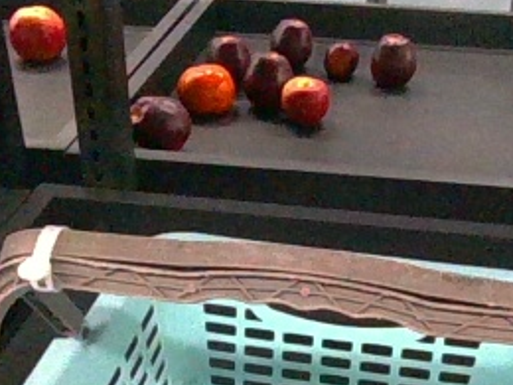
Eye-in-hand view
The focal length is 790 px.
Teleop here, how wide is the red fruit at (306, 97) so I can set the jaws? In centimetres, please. Roughly 7.6 centimetres.
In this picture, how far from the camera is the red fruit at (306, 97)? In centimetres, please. The camera is 120.2 centimetres from the red fruit at (306, 97).
